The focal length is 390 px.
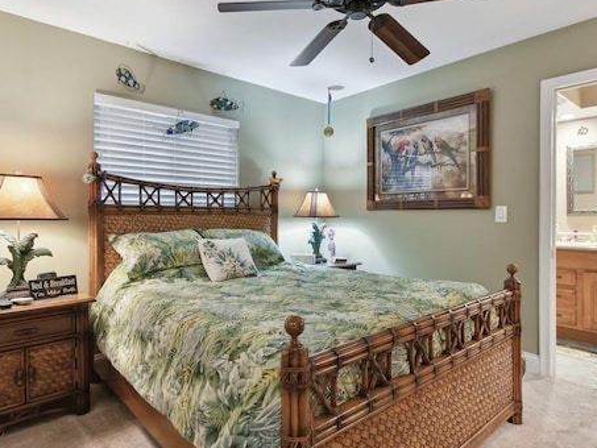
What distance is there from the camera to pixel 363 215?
444 centimetres

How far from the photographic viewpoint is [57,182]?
2905 mm

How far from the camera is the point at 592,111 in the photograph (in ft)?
13.7

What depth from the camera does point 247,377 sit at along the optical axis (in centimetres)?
130

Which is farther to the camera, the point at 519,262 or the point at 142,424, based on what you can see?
the point at 519,262

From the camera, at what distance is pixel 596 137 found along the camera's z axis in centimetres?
431

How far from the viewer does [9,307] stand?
2.19m

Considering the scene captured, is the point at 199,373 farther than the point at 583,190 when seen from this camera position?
No

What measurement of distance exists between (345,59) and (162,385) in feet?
9.81

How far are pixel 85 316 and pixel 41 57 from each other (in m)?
1.94

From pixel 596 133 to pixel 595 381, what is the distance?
2.76m

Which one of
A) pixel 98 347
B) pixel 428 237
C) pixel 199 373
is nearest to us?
pixel 199 373

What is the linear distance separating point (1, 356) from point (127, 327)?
0.69 meters

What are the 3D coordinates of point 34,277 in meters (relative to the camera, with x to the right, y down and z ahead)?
(-1.92, 0.39, 2.80)

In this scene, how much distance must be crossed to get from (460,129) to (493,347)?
2.15 m

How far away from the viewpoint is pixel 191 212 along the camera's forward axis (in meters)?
3.48

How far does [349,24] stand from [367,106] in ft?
5.28

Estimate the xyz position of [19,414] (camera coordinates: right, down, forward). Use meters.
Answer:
(-1.60, 1.09, 2.20)

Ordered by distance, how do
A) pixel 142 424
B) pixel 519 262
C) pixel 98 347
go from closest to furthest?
pixel 142 424, pixel 98 347, pixel 519 262

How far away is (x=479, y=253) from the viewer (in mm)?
3463

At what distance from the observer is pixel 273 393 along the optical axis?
3.98 ft

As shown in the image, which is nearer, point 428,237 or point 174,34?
point 174,34

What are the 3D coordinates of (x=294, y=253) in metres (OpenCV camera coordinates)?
(-0.05, 0.34, 4.46)
